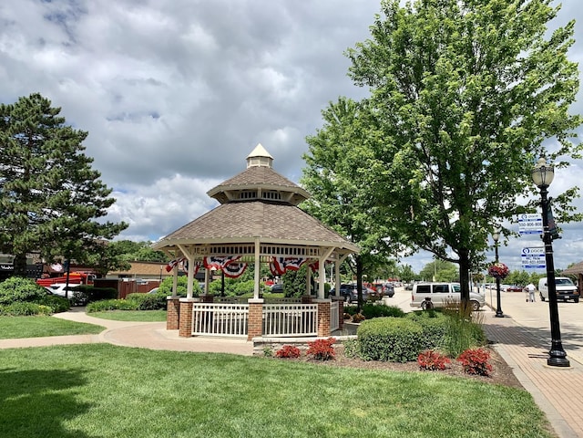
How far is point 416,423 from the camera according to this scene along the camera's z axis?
5891 millimetres

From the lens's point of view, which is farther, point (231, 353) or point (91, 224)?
point (91, 224)

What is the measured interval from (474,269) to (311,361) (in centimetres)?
774

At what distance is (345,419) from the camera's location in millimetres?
6070

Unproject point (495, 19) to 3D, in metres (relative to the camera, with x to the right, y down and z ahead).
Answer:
(6.33, -6.19, 12.92)

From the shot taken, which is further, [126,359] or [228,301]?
[228,301]

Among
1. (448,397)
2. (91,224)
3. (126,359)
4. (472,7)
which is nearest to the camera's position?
(448,397)

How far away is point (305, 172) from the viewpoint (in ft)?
76.2

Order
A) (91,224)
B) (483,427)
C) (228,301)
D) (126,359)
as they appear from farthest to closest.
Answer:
1. (91,224)
2. (228,301)
3. (126,359)
4. (483,427)

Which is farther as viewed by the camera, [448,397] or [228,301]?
[228,301]

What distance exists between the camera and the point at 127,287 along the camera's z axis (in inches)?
1307

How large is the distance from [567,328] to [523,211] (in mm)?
8092

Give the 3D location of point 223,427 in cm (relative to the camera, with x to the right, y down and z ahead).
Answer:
(-92, 282, 563)

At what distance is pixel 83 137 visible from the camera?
27.6 metres

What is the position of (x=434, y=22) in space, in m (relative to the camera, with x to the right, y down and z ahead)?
(4.53, -6.24, 13.20)

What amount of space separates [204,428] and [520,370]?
7529 mm

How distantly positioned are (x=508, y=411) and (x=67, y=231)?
25717 millimetres

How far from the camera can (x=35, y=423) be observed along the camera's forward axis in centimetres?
568

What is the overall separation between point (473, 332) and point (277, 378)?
6.13m

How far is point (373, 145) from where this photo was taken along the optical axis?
45.4 feet

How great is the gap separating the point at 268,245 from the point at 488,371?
7.28m

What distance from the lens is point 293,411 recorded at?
6.35 metres

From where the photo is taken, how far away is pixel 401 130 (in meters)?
13.7
